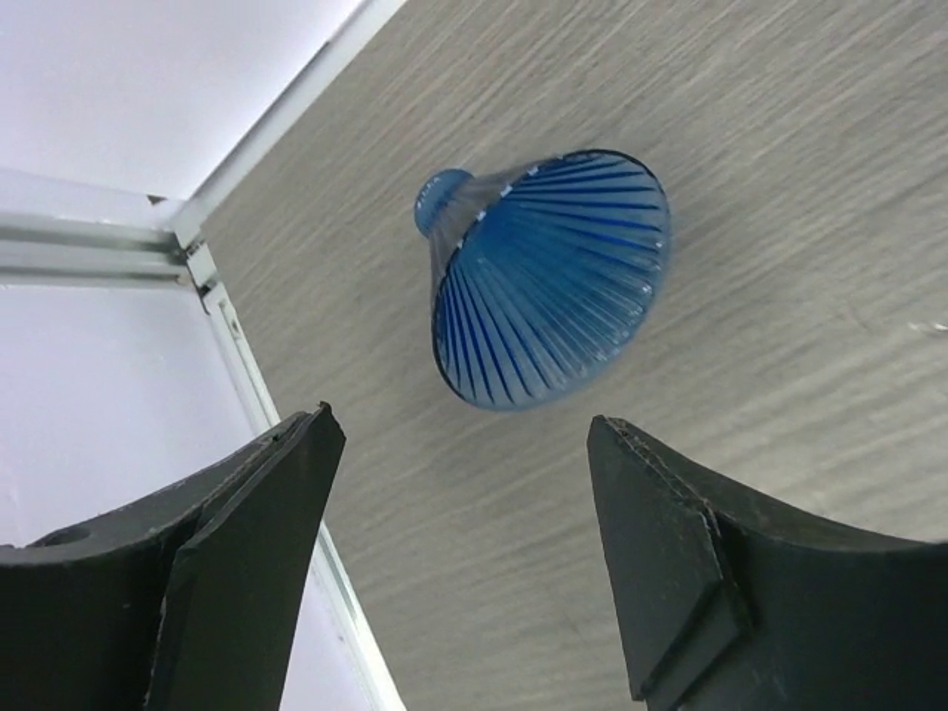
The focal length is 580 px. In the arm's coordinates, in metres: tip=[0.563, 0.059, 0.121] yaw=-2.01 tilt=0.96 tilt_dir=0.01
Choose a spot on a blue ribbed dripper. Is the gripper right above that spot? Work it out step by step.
Blue ribbed dripper: pixel (551, 248)
Spot straight below the gripper: (596, 394)
Gap right in the picture ≈ -0.015 m
Gap up in the picture ≈ 0.058 m
Picture right, in the arm's axes = (cos(yaw), sin(yaw)) = (cos(-2.01), sin(-2.01)) = (-0.425, -0.905)
Picture up, in the arm's axes = (-sin(yaw), cos(yaw)) = (0.905, -0.425)
Move = gap right × picture right + gap up × picture up = -0.015 × (-0.425, -0.905) + 0.058 × (0.905, -0.425) = (0.059, -0.011) m
Target = tip + move = (0.563, 0.059) + (0.059, -0.011) = (0.622, 0.048) m
Distance to move = √(0.059² + (-0.011)²) = 0.060 m
Lined up (within 0.02 m)? 0.060 ≥ 0.02, so no
